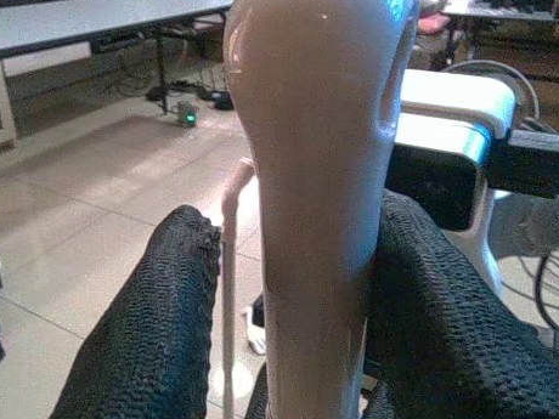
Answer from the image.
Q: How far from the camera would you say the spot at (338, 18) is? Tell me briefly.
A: Approximately 64 mm.
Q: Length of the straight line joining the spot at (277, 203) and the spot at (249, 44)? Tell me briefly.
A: Close to 24 mm.
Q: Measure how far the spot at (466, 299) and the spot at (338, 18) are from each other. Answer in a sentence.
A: I'd say 40 mm.
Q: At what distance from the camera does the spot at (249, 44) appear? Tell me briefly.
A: Around 67 mm.
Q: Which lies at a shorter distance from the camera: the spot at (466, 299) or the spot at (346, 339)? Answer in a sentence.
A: The spot at (466, 299) is closer.
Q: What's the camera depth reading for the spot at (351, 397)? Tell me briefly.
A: 101 mm.
